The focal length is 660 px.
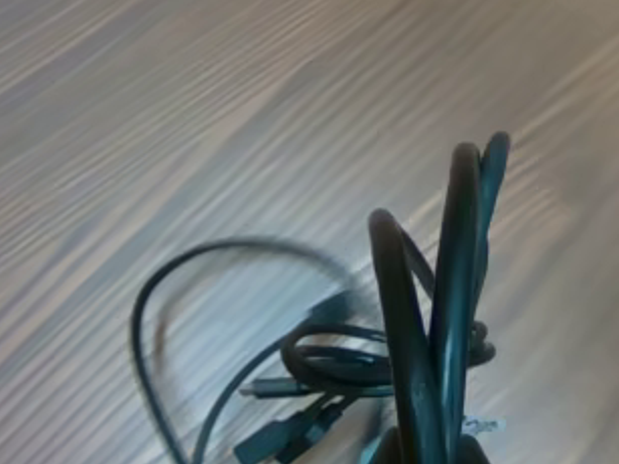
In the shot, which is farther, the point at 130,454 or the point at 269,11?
the point at 269,11

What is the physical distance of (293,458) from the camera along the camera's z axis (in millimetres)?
349

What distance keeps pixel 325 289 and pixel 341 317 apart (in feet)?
0.06

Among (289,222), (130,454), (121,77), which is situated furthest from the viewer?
(121,77)

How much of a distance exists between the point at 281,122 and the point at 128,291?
0.433 feet

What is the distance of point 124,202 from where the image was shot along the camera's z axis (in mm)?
398

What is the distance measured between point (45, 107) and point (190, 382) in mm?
183

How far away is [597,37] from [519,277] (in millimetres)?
194

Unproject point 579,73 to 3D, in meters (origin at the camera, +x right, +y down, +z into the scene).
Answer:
(0.187, -0.111, 0.430)

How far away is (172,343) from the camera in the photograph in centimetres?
37.1

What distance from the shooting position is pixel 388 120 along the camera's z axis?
1.366 feet

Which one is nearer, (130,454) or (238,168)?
(130,454)

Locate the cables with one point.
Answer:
(402, 352)

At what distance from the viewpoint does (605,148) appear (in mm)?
411

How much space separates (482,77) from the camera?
0.43 meters

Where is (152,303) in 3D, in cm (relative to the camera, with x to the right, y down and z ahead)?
(-8.2, 3.9, 37.9)

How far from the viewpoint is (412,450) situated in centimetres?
7.7

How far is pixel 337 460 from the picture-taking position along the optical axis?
0.35 m
